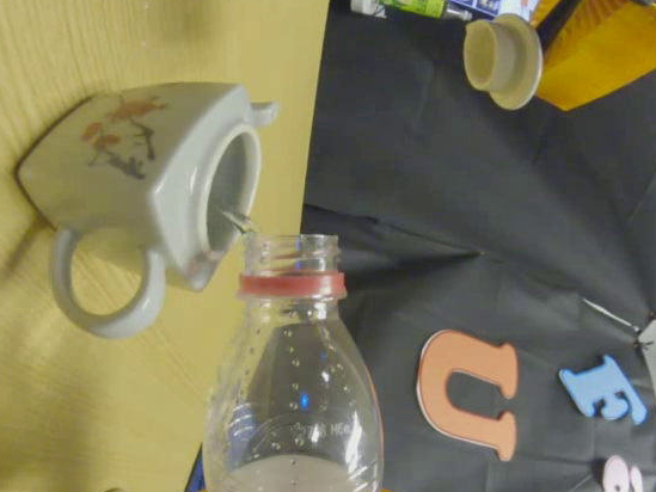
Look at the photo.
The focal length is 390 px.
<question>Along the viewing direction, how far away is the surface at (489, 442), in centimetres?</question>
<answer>62.4 cm</answer>
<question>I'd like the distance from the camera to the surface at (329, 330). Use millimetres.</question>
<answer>104 mm</answer>
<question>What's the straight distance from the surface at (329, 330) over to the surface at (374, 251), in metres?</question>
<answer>0.726 m</answer>
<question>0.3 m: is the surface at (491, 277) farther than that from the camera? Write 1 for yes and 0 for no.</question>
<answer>1</answer>
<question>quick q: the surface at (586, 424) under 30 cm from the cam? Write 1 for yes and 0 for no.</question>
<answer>0</answer>
